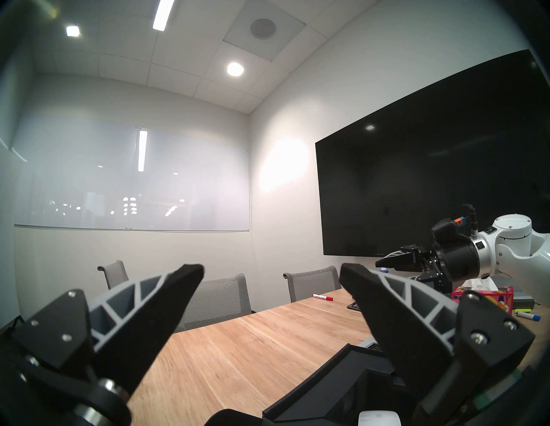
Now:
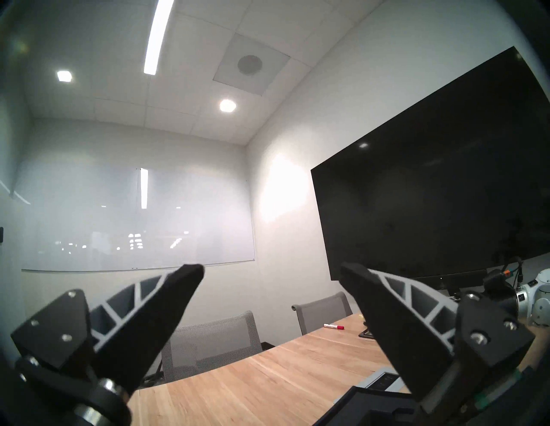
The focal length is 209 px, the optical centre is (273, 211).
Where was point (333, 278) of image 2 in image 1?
[325, 253]
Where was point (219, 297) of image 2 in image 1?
[211, 264]
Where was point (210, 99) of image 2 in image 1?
[217, 60]
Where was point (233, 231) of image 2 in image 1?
[230, 201]
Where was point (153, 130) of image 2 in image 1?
[156, 90]
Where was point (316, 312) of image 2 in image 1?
[306, 281]
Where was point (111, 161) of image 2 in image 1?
[111, 118]
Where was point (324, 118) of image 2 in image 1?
[334, 91]
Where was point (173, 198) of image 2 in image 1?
[171, 161]
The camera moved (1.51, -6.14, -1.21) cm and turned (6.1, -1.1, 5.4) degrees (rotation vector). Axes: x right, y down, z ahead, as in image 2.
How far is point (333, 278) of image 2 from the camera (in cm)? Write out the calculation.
Match in image 1: (325, 253)
Lens distortion: small
With the camera's turn undone = (325, 253) rotated by (-6.1, 1.1, -5.4) degrees = (336, 271)
Parallax in y = 271 − 278 = -7 px, too small to triangulate
Depth by eye ≈ 160.0 cm
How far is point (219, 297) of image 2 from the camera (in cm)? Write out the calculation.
Match in image 1: (211, 264)
Lens distortion: small
With the camera's turn undone = (211, 264) rotated by (-6.1, 1.1, -5.4) degrees = (220, 294)
Parallax in y = 294 − 297 = -3 px, too small to triangulate
Depth by eye ≈ 249.4 cm
